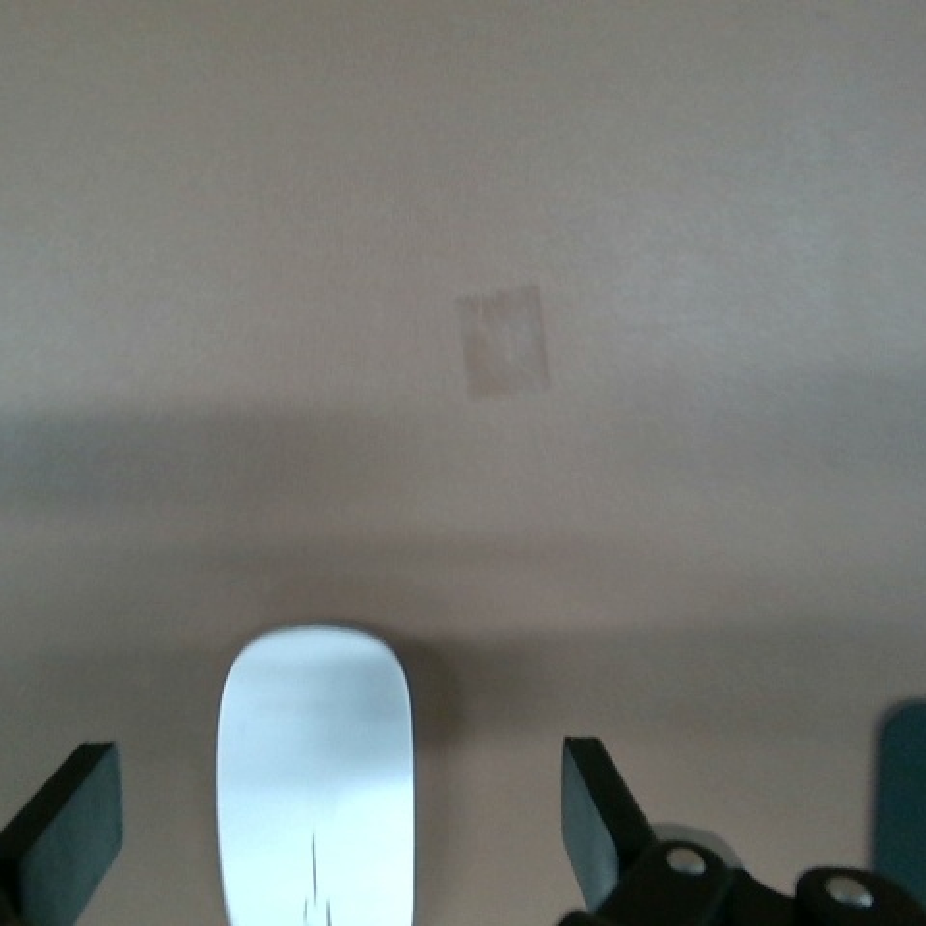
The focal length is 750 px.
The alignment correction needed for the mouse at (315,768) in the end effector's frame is 1.3 cm left and 3.2 cm down.
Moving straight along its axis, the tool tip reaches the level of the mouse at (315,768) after 5.6 cm.
